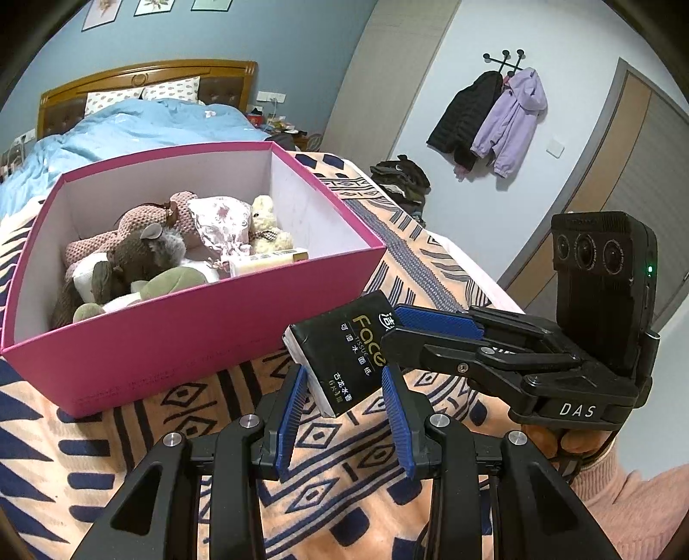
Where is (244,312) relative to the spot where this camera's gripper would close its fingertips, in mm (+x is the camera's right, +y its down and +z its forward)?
(-66, -29, 33)

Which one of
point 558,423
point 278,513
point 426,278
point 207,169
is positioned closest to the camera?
point 558,423

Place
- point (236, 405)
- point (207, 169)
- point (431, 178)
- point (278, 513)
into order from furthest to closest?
point (431, 178) → point (207, 169) → point (236, 405) → point (278, 513)

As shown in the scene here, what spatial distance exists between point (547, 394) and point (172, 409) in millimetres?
236

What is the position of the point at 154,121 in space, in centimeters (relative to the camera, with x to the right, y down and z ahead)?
(-99.0, -94.4, 84.7)

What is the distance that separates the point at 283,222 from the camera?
0.33 meters

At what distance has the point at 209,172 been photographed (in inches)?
10.94

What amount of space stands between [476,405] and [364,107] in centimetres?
228.0

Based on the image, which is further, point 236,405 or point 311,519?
point 236,405

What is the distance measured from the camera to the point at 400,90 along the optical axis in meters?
1.46

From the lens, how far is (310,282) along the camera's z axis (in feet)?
0.61

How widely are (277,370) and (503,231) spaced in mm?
1515

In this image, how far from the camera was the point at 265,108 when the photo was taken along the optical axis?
67.44 inches

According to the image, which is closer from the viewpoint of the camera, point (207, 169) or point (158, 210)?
point (158, 210)

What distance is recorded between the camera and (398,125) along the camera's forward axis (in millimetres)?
1587

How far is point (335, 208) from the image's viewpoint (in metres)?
0.25

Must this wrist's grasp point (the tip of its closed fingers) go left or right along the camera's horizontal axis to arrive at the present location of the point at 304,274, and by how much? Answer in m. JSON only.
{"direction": "left", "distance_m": 0.028}

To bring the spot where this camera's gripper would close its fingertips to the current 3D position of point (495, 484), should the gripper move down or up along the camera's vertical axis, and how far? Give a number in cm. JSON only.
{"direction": "down", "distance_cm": 2.1}

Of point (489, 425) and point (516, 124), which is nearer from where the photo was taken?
point (489, 425)

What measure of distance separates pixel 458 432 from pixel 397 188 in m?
1.68

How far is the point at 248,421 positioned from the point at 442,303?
344 millimetres

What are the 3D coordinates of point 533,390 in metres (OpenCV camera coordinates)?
(0.070, 0.033, 0.077)

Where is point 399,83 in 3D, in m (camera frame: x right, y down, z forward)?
(0.394, -1.633, 1.431)

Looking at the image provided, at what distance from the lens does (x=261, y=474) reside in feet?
0.21

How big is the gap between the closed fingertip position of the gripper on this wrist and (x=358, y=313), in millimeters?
31

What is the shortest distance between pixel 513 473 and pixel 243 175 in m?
0.39

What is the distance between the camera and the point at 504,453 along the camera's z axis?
60 mm
